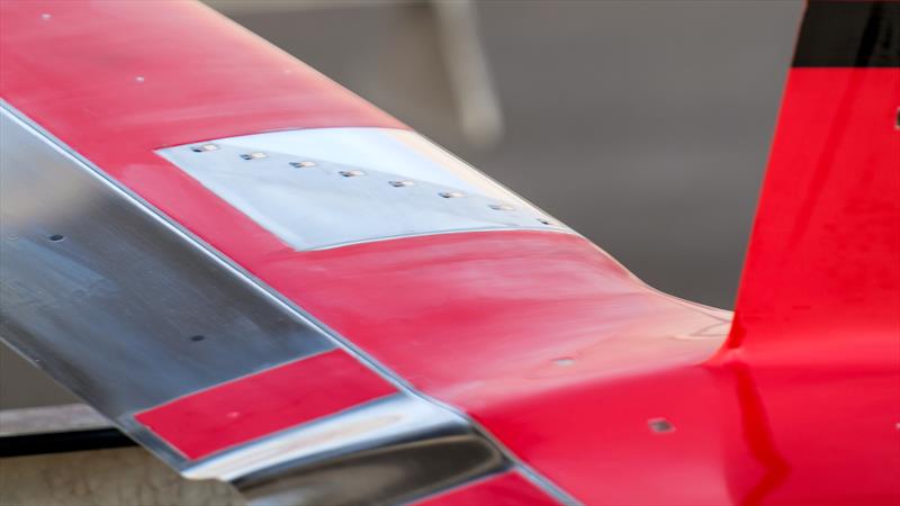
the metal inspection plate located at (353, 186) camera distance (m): 1.7
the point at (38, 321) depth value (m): 1.5
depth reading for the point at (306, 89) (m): 1.9
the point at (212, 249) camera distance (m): 1.6
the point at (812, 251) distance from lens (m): 1.4
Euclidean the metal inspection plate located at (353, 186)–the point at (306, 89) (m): 0.2
